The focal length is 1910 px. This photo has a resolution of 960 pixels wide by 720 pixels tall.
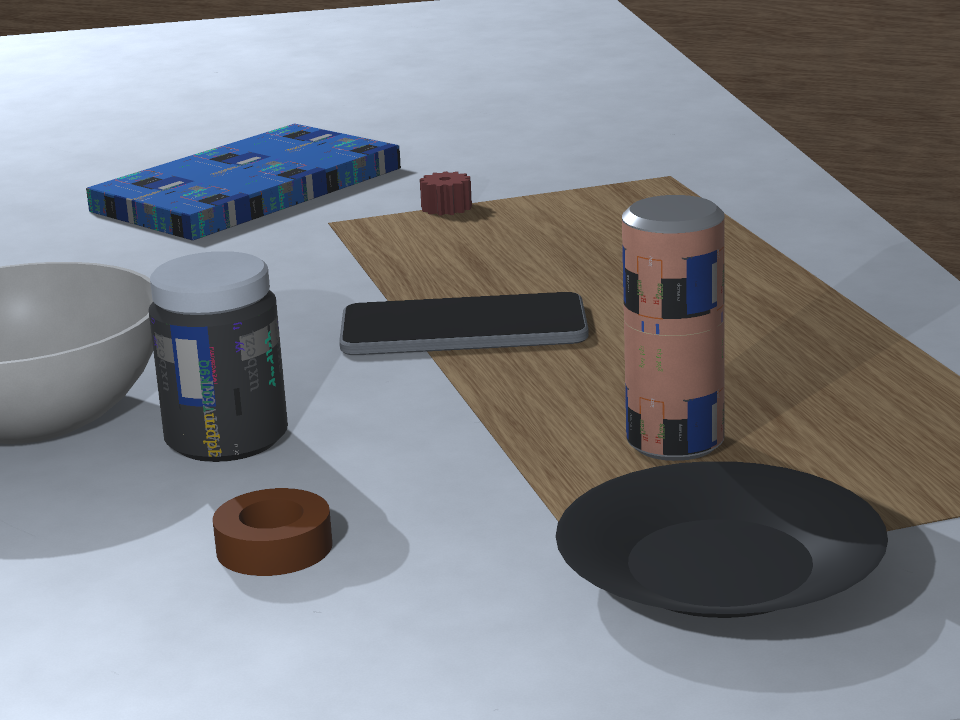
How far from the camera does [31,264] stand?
1167mm

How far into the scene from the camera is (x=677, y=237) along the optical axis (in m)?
0.969

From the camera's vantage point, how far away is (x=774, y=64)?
12.783ft

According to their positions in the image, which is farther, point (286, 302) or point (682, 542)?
point (286, 302)

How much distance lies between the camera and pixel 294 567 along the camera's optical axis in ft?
3.040

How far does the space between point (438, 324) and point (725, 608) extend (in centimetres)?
40.0

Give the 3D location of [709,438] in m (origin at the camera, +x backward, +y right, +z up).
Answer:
(-1.018, 0.122, -0.042)

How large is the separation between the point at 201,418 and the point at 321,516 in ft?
0.418

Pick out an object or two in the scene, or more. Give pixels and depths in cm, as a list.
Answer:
- gear [445,193]: 143.3 cm

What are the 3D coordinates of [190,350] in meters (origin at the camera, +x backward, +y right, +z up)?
(-1.019, -0.154, 0.005)

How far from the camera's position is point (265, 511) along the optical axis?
0.961m

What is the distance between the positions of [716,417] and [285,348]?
311 mm

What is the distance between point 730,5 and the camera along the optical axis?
3.890 meters

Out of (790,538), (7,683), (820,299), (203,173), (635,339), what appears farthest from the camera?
(203,173)

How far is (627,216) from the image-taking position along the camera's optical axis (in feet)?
3.241

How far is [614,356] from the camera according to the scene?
3.810 ft

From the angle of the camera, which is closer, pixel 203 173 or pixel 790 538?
pixel 790 538

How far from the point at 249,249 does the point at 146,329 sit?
321 millimetres
